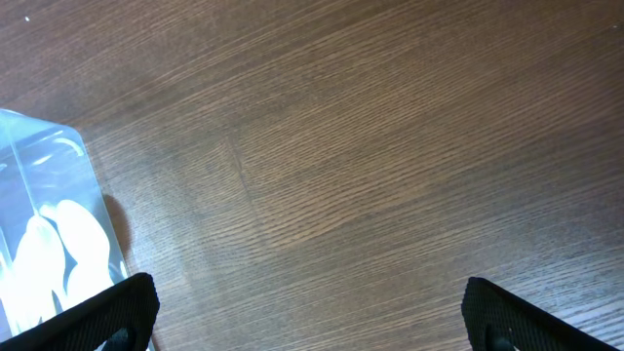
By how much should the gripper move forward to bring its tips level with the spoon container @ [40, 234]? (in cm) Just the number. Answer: 15.1
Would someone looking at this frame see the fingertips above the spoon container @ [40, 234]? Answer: no
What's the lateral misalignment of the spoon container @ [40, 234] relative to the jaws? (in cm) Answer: 23.3 to the left
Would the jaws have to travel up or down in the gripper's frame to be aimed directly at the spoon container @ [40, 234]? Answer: down
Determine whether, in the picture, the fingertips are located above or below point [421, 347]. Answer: above
